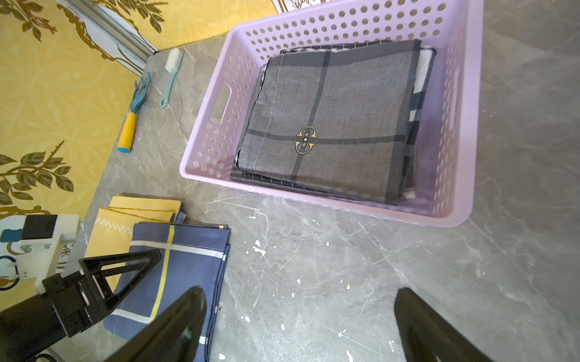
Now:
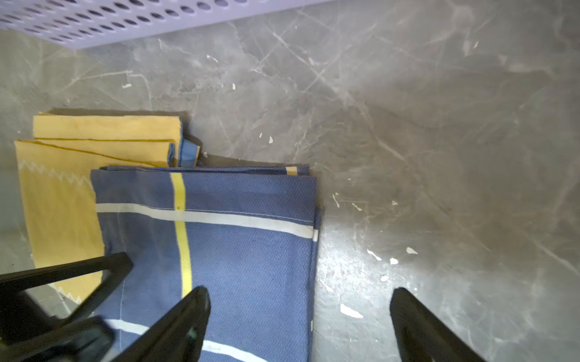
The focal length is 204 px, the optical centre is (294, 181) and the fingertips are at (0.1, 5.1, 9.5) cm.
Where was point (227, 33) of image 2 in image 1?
[329, 212]
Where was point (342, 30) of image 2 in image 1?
[402, 236]
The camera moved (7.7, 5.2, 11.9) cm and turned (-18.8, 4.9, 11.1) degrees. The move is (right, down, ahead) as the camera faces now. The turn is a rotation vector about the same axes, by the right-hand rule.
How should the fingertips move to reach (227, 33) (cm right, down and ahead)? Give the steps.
Match in image 1: (329, 212)
Lens distortion: small, but non-square pixels can throw off triangulation
Estimated depth ~ 16.8 cm
Right of the camera ~ -5.5 cm
Down from the camera ~ -11.4 cm
From the fingertips = (right, down, depth) - fingertips = (-5.5, -11.4, 16.8) - (0.1, 5.1, 9.5) = (-5.6, -16.5, 7.3) cm
Would the fingertips close on that exact spot? no
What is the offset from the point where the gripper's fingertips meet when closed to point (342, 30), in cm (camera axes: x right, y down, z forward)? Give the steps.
Match in image 1: (402, 236)
Lens distortion: small, but non-square pixels can throw off triangulation
Estimated depth ~ 14.1 cm
Right of the camera ~ 3.3 cm
Down from the camera ~ -9.8 cm
From the fingertips = (right, down, depth) - fingertips = (3.3, -9.8, 14.1) - (0.1, 5.1, 9.5) = (3.2, -14.9, 4.6) cm
Would the fingertips close on that exact spot? no
